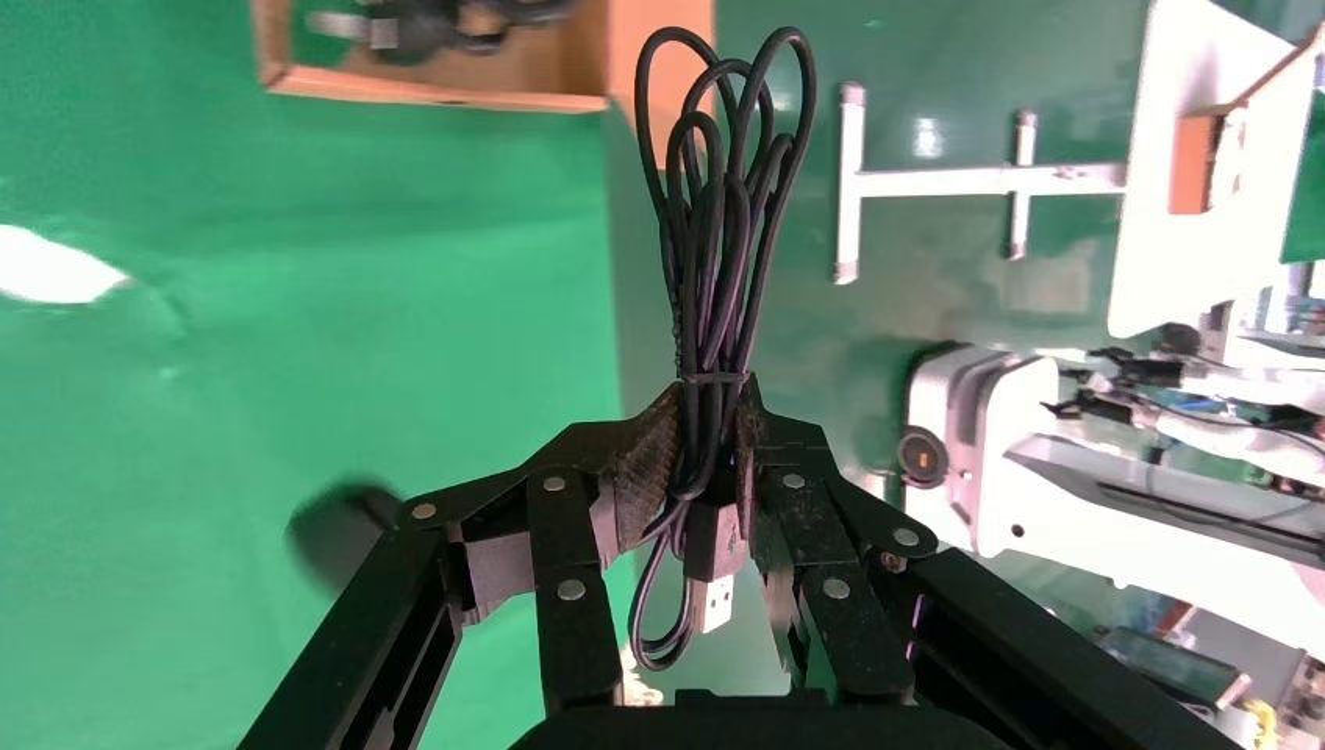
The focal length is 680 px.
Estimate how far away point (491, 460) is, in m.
0.429
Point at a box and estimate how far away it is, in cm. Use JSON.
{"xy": [467, 85], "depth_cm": 37.5}
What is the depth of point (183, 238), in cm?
31.9
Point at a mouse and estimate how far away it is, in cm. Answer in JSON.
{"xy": [335, 532], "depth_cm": 38.1}
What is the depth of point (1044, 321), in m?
0.833
